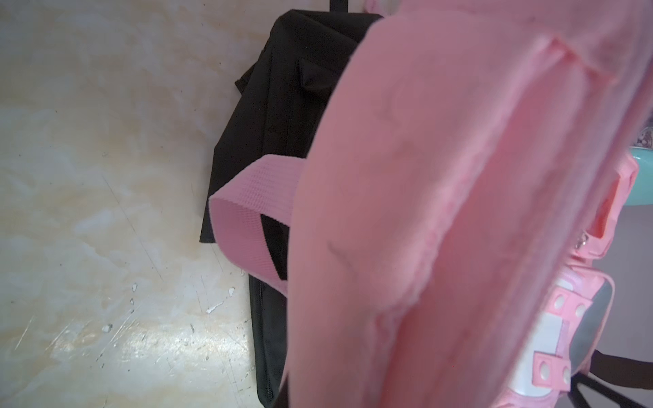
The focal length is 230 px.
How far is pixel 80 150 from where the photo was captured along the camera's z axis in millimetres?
167

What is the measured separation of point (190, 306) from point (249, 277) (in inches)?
2.09

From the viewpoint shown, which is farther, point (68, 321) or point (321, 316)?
point (68, 321)

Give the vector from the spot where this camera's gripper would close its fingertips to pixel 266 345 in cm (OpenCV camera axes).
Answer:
(-6.0, 8.5, 12.6)

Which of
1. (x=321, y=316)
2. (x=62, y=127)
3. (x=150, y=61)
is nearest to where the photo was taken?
(x=321, y=316)

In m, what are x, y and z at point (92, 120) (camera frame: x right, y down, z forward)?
(-0.176, -0.054, 0.170)

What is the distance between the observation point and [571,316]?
0.180 meters

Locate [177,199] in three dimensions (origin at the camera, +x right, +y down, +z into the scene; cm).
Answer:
(-13.0, 0.2, 19.6)

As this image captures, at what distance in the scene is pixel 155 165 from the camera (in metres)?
0.188

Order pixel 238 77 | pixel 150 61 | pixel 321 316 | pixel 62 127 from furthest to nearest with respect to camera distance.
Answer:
pixel 238 77
pixel 150 61
pixel 62 127
pixel 321 316

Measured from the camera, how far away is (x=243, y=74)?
219 mm

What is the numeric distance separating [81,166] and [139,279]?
0.295 ft

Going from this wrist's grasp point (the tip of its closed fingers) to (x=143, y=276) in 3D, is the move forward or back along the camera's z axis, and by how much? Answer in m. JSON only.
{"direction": "forward", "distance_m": 0.090}

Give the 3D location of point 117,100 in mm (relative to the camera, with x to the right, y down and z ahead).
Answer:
(-164, -70, 176)

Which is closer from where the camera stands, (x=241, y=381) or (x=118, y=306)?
(x=118, y=306)

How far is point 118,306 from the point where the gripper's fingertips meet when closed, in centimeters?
18.7

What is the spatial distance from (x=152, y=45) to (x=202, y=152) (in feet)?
0.285

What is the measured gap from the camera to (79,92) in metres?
0.166

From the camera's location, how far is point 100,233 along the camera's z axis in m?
0.173

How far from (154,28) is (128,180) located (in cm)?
11.9

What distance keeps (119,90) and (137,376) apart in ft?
0.705

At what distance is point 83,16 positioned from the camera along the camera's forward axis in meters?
0.167

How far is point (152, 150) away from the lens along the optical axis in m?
0.187

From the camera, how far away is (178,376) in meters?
0.198

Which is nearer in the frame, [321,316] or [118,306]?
[321,316]

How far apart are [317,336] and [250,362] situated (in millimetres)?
214

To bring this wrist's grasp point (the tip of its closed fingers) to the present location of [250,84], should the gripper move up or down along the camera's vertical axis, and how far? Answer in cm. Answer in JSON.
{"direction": "up", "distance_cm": 13.8}
